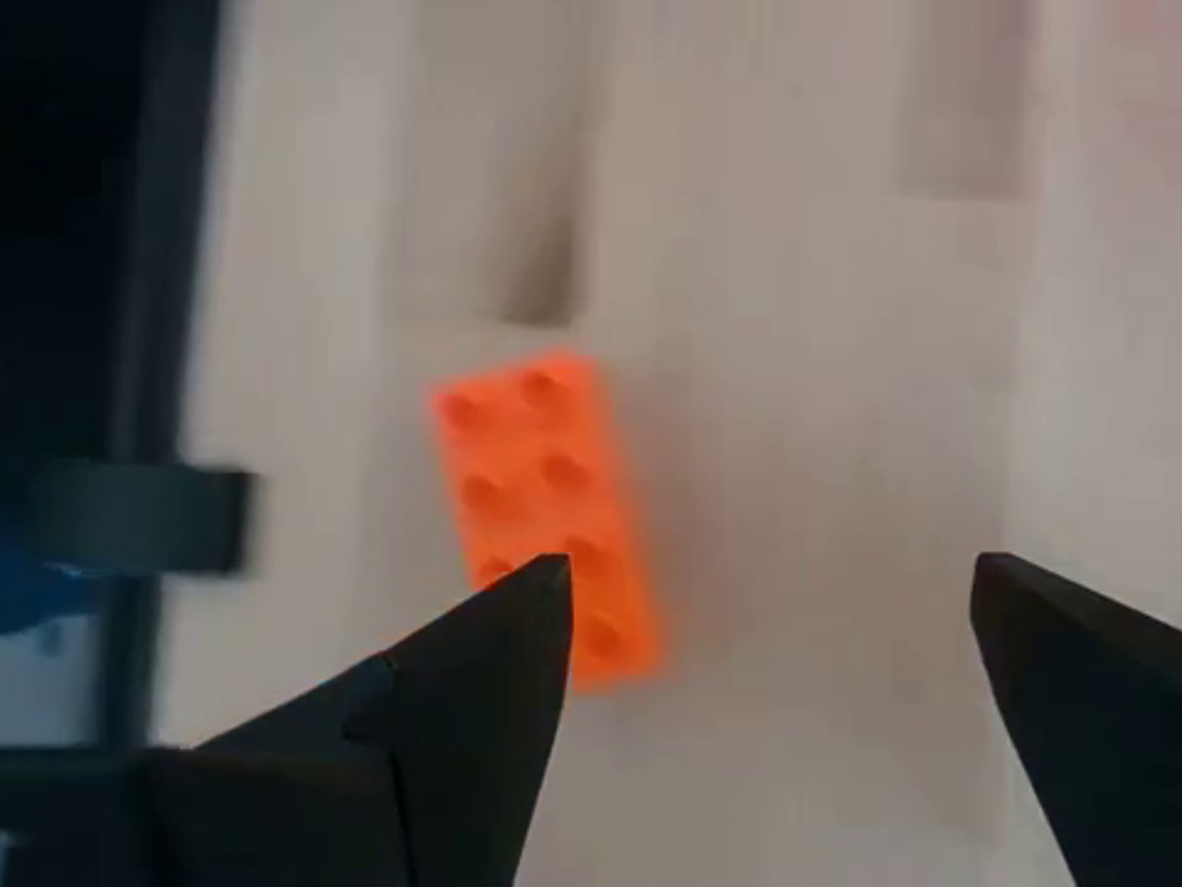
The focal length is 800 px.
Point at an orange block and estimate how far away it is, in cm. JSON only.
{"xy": [520, 420], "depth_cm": 15.8}
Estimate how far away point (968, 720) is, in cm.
16.2
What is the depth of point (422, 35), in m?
0.191
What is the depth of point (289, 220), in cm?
19.3
